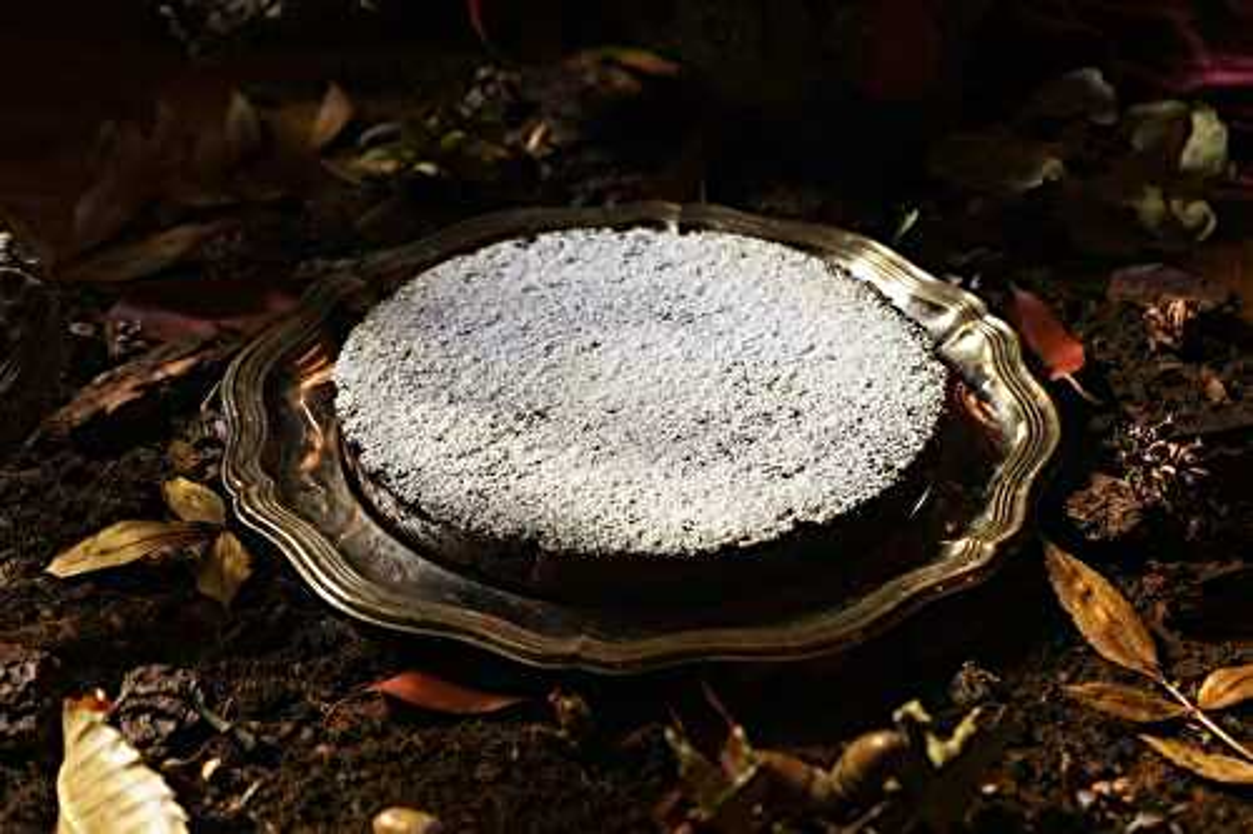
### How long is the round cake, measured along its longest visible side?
Approx. 225 millimeters

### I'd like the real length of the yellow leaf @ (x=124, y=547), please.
Approx. 60 millimeters

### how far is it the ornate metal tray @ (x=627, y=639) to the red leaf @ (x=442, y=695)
Approx. 69 millimeters

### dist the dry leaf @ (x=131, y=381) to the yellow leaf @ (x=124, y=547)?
Approx. 98 millimeters

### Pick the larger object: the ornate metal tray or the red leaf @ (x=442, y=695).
The ornate metal tray

